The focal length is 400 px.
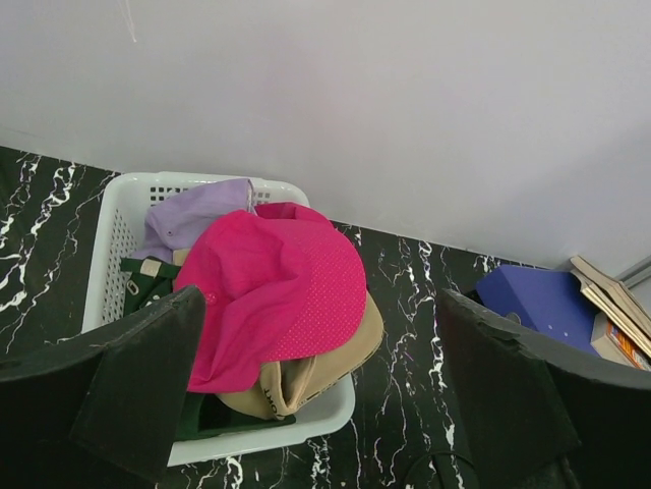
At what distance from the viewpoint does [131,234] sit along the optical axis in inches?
20.63

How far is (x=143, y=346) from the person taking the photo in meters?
0.097

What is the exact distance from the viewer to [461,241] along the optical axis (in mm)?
759

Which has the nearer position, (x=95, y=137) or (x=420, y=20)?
(x=420, y=20)

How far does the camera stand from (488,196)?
66.1cm

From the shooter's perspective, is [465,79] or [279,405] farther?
[465,79]

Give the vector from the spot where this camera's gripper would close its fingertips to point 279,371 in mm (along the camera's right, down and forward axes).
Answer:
(-46, 105, 250)

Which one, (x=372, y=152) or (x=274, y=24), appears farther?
(x=372, y=152)

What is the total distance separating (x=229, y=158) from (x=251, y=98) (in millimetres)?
113

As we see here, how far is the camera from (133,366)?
0.303ft

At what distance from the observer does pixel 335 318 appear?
1.412 ft

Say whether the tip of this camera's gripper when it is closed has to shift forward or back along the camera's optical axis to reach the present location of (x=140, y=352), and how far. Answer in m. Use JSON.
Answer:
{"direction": "back", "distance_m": 0.053}

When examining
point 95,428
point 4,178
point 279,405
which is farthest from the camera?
point 4,178

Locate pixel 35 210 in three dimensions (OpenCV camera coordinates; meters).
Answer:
(-0.412, -0.053, 0.554)

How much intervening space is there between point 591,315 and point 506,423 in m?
0.759

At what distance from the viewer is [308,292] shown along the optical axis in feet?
1.393

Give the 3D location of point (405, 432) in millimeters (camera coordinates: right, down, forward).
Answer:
(104, 244, 523)

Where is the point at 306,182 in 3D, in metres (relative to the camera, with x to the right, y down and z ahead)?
(-0.033, -0.106, 0.644)

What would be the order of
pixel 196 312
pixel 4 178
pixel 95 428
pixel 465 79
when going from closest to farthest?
1. pixel 95 428
2. pixel 196 312
3. pixel 465 79
4. pixel 4 178

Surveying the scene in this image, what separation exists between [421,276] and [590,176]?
0.309m

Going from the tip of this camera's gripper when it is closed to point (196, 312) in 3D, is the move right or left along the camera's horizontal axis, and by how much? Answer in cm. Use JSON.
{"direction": "left", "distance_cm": 4.4}

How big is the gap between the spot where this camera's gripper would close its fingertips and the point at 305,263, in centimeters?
28.5

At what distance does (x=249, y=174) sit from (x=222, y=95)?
140 millimetres

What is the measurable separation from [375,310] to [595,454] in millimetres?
403

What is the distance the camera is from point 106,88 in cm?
51.9

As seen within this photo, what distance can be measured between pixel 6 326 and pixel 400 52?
565mm

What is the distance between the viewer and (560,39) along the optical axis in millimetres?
458
